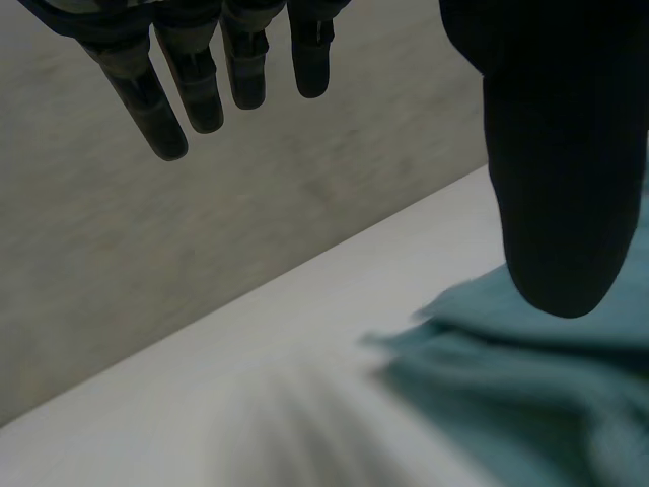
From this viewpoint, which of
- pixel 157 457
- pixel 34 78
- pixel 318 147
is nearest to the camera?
pixel 157 457

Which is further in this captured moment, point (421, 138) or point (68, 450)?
point (421, 138)

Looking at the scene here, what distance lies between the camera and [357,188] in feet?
2.35

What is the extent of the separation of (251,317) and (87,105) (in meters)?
0.37

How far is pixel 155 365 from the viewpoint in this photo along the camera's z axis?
52.8 cm

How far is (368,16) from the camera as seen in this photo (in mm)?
690

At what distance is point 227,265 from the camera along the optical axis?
64.3 cm

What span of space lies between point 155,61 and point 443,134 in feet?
1.71

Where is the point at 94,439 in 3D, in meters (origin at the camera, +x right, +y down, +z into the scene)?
(-0.240, 0.201, 0.410)

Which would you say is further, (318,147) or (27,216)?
(318,147)

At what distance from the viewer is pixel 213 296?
63.9 cm

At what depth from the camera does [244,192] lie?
25.27 inches

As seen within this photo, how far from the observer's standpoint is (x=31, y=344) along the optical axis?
55.3cm

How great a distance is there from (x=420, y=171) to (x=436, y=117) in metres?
0.11

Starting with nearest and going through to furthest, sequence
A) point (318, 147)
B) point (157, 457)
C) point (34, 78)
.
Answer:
1. point (157, 457)
2. point (34, 78)
3. point (318, 147)

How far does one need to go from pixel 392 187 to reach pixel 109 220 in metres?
0.48

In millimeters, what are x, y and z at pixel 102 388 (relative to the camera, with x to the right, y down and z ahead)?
(-300, 190, 532)

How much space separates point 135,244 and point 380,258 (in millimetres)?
362

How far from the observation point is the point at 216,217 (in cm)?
62.9

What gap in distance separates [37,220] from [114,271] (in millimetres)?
118

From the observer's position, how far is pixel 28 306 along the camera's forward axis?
547 millimetres

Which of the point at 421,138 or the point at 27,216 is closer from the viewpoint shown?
the point at 27,216

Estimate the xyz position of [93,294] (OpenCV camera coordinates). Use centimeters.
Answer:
(-33.7, 7.0, 57.5)
